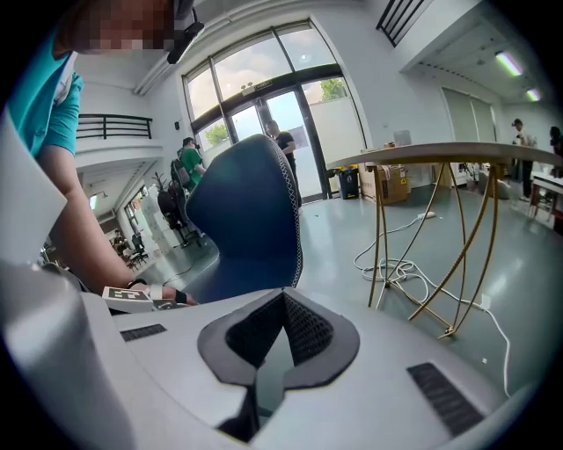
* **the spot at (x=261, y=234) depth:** 0.37 metres
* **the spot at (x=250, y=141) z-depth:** 0.35 metres
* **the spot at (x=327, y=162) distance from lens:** 2.42 metres
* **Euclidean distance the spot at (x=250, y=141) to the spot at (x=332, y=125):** 2.65 metres
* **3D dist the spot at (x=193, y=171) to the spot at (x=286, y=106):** 2.15 metres
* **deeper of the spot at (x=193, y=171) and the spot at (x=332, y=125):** the spot at (x=332, y=125)
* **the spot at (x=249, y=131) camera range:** 2.41 metres
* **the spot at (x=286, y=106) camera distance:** 2.13 metres
